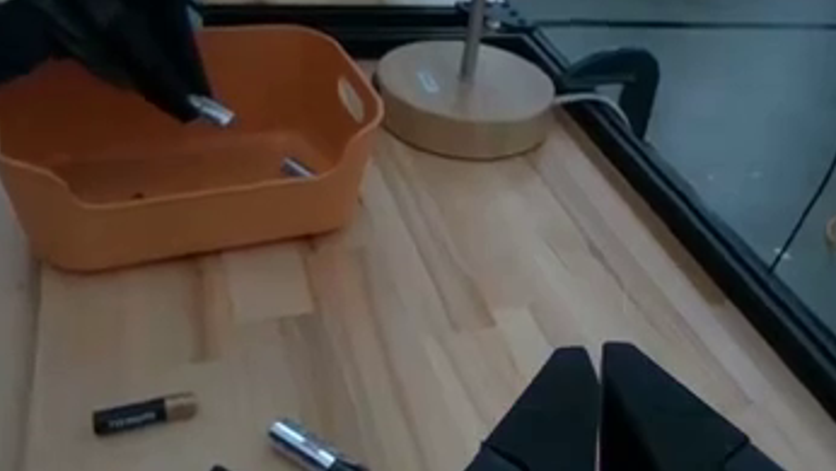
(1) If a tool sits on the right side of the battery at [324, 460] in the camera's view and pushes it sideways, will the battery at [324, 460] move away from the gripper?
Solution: yes
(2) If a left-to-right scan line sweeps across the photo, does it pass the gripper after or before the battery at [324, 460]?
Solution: after
